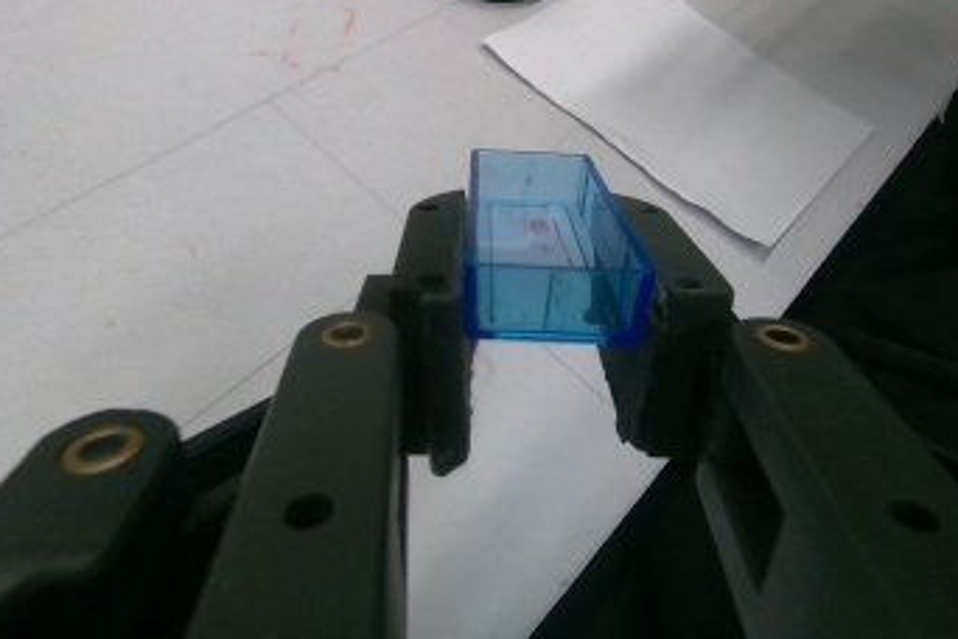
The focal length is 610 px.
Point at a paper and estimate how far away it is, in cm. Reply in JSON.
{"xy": [715, 121], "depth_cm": 26.3}
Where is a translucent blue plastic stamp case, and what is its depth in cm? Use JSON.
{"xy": [567, 292], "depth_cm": 9.1}
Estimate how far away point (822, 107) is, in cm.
27.8
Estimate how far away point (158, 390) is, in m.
0.173
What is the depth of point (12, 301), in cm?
18.1
